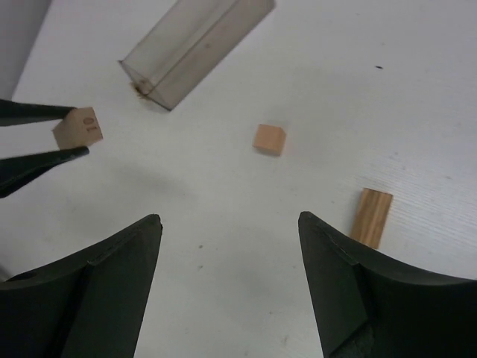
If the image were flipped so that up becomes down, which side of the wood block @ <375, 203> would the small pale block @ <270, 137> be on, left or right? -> Left.
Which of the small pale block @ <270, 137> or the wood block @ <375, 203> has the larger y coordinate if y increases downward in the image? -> The wood block.
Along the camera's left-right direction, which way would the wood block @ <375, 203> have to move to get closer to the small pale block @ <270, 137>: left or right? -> Left.
